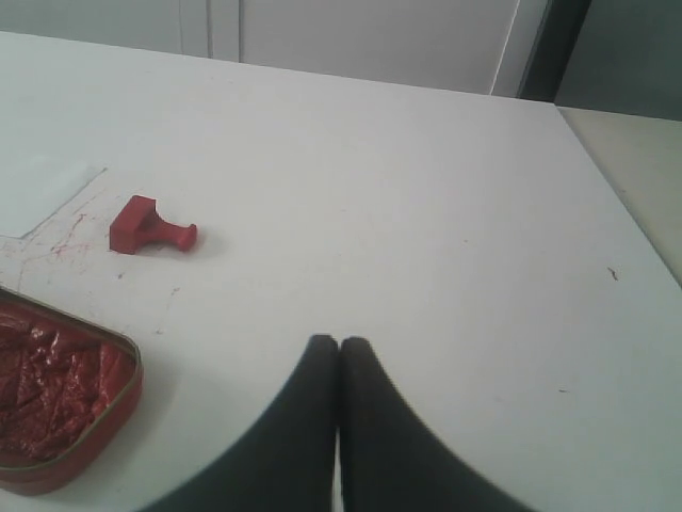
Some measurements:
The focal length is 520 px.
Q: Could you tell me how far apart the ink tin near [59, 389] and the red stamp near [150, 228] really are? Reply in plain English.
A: About 5.1 inches apart.
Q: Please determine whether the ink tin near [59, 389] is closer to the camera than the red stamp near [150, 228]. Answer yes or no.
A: Yes.
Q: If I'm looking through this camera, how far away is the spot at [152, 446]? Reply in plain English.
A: About 9.9 inches from the camera.
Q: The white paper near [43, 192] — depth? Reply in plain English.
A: 15.8 inches or so.
